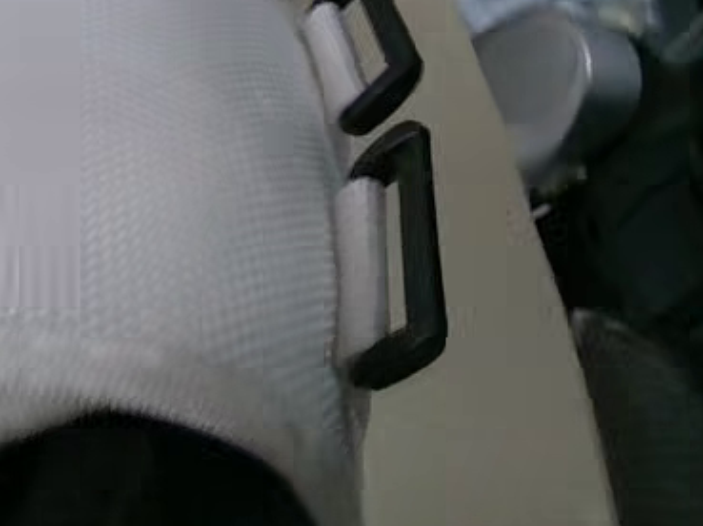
[request] Depth-wise, which is further back, the spot at pixel [551, 92] or the spot at pixel [305, 256]?
[reply] the spot at pixel [551, 92]
[request] Could you check which is nearer to the camera, the spot at pixel [166, 195] or the spot at pixel [536, 132]?
[reply] the spot at pixel [166, 195]
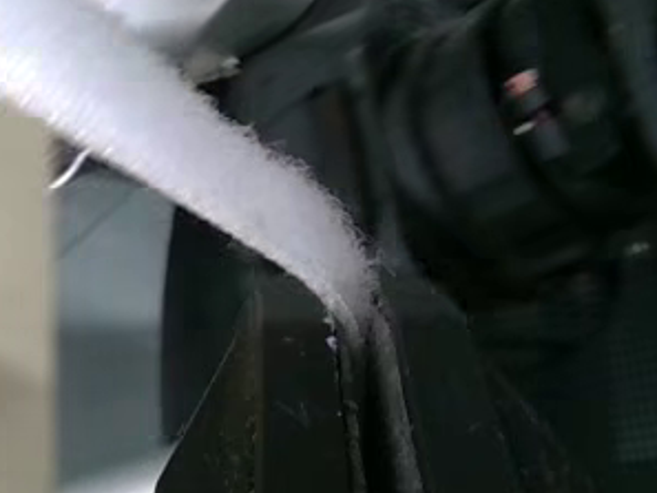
[request] Depth-wise, which is further back, the spot at pixel [653, 14] or the spot at pixel [262, 18]?
[reply] the spot at pixel [262, 18]
[request] Could you check which is nearer to the camera, the spot at pixel [478, 120] or the spot at pixel [536, 491]?
[reply] the spot at pixel [536, 491]
